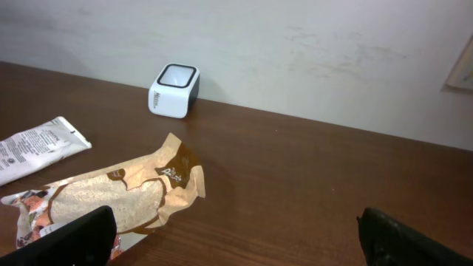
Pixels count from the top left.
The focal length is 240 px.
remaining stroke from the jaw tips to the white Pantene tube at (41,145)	0.24m.
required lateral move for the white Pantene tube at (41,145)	Left.
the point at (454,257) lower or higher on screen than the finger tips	Lower.
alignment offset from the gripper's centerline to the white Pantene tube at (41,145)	Left by 0.28m, down by 0.09m.
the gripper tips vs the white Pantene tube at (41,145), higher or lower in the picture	Lower.
